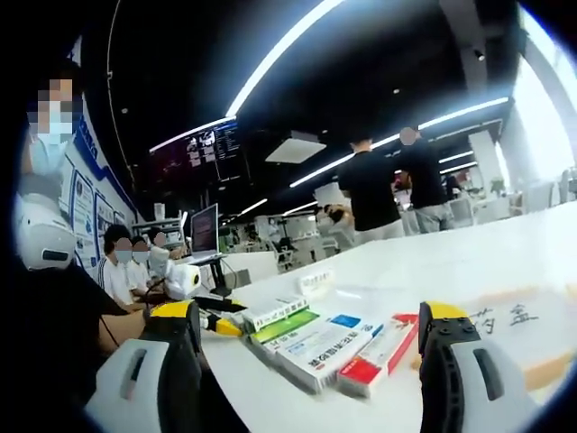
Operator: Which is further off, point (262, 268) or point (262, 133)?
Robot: Point (262, 133).
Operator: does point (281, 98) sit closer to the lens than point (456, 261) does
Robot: No.
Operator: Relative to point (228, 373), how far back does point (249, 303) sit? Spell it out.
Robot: Thirty-one centimetres.
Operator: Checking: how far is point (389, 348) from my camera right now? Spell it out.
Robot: Seventeen centimetres.
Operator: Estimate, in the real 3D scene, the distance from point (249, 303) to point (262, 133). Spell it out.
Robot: Three hundred twenty-eight centimetres.
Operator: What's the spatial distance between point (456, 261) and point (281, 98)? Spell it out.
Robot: Two hundred eighty-seven centimetres.
